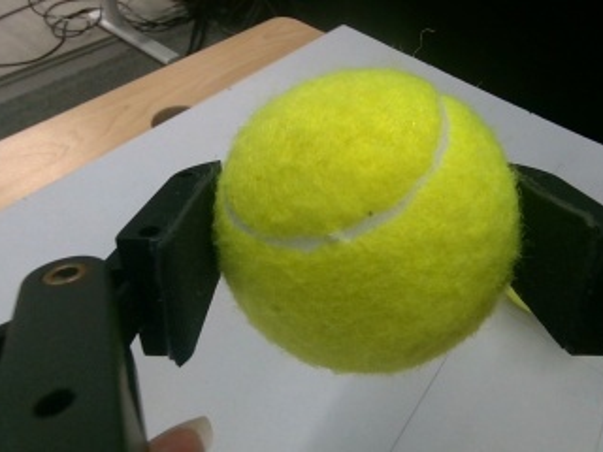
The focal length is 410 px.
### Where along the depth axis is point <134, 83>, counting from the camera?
448 mm

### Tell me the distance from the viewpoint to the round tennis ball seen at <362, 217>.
73 mm

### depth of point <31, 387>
54 mm

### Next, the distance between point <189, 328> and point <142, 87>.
421 mm

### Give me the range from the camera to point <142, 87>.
444 mm

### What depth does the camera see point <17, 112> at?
1411 mm

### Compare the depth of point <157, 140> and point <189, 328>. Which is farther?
point <157, 140>

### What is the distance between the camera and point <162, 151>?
352 mm

